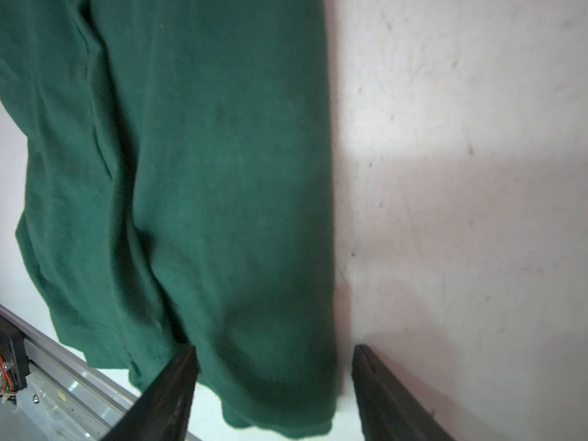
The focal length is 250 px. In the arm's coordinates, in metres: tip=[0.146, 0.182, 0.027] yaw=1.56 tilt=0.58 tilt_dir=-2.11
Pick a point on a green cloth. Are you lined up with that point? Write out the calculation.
Green cloth: at (164, 95)
Where the gripper would land: (275, 351)
Gap right in the picture ≈ -0.048 m
Gap up in the picture ≈ 0.091 m
Picture right, in the arm's axes = (cos(yaw), sin(yaw)) = (cos(1.56), sin(1.56)) = (0.011, 1.000)
Picture up, in the arm's axes = (-sin(yaw), cos(yaw)) = (-1.000, 0.011)
Move = gap right · picture right + gap up · picture up = -0.048 · (0.011, 1.000) + 0.091 · (-1.000, 0.011) = (-0.092, -0.047) m
Target = tip + move = (0.146, 0.182) + (-0.092, -0.047) = (0.054, 0.135) m
Distance to move = √((-0.092)² + (-0.047)²) = 0.103 m
Lined up (within 0.02 m)? 0.103 ≥ 0.02, so no
